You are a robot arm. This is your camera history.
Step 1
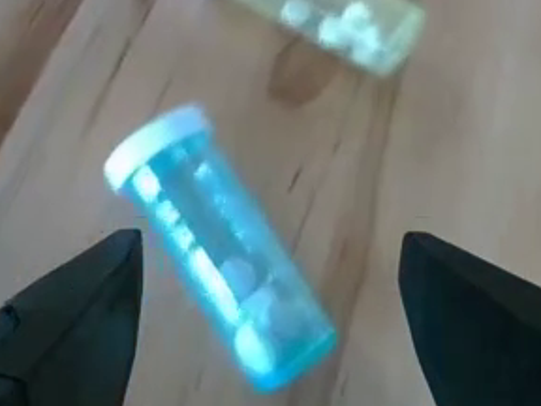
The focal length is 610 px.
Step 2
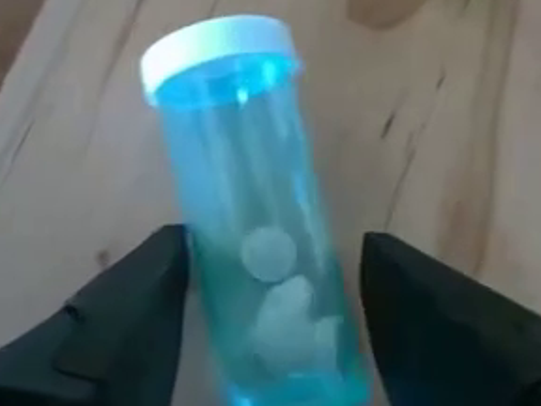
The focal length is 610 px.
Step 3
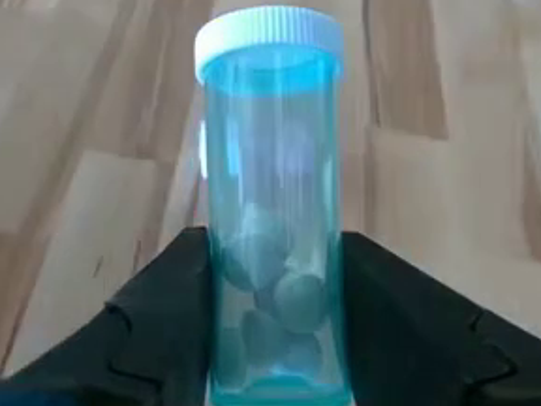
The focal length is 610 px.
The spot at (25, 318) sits 22.8 centimeters from the camera.
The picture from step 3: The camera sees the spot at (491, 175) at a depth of 30.2 centimeters.
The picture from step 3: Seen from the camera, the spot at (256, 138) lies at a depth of 9.7 centimeters.
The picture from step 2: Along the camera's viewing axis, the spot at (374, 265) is 9.9 centimeters out.
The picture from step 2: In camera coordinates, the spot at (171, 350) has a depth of 9.1 centimeters.
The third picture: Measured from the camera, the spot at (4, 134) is 27.2 centimeters away.
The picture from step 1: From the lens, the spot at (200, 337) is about 14.4 centimeters away.
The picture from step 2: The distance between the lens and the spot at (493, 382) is 6.8 centimeters.
